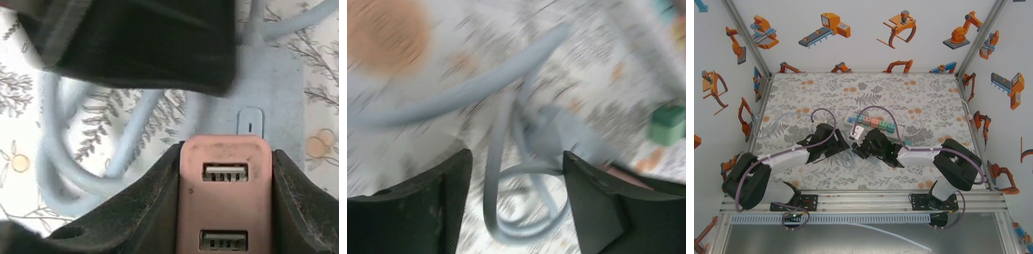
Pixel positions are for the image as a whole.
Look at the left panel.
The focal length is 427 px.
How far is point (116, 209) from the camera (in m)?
0.090
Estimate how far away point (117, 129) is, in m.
0.205
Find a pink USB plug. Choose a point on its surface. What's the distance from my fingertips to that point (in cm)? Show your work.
Where the fingertips would meet: pixel (229, 157), depth ~ 14.9 cm
Pink USB plug: pixel (224, 219), depth ~ 11.2 cm
Forward = object depth - fingertip depth = 11.2 - 14.9 = -3.7 cm
Right of the fingertips ~ -0.1 cm
Down from the fingertips ~ 1.1 cm
Straight-line distance = sqrt(forward**2 + right**2 + down**2) = sqrt((-3.7)**2 + (-0.1)**2 + 1.1**2) = 3.9 cm
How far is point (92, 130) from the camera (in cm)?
20.4
